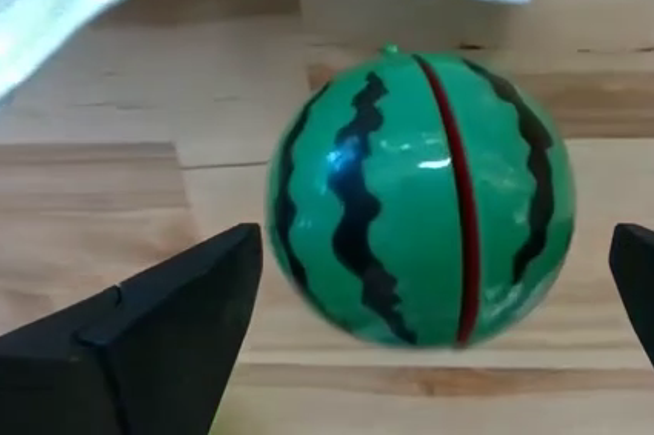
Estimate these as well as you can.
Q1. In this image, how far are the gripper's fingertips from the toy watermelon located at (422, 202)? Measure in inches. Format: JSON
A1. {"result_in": 1.3}

